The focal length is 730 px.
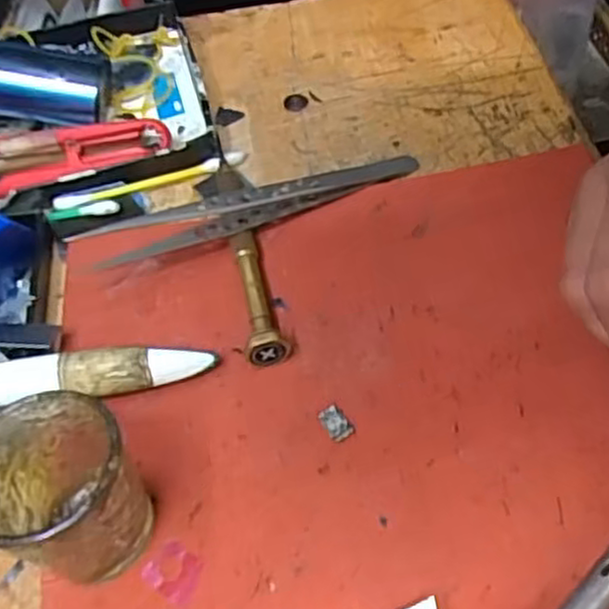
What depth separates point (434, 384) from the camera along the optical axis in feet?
0.759

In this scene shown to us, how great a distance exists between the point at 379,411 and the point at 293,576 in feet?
0.172

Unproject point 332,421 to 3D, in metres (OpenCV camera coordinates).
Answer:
(0.010, 0.035, 0.228)

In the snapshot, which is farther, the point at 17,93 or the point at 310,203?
the point at 17,93

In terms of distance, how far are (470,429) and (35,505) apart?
0.399 ft

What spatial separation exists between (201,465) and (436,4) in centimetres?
25.6

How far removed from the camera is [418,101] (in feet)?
1.038

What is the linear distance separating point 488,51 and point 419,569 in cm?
23.7

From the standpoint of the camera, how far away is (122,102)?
0.334 meters

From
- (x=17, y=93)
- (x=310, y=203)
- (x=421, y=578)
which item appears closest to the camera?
(x=421, y=578)

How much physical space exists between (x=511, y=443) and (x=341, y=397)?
2.12 inches

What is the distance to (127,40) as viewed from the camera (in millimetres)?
353

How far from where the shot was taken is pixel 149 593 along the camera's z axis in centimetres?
20.9

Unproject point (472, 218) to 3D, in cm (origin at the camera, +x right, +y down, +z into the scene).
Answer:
(6.4, -3.3, 26.7)

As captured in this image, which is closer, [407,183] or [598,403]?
[598,403]

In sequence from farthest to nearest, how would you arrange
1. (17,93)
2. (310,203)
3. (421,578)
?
1. (17,93)
2. (310,203)
3. (421,578)

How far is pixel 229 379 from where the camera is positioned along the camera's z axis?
0.801 feet

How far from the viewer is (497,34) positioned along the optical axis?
1.109 ft

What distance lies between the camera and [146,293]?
26.7cm

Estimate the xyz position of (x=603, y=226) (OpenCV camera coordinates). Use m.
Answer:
(0.086, -0.022, 0.200)

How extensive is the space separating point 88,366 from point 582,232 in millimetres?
153

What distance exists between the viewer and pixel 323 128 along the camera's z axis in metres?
0.314
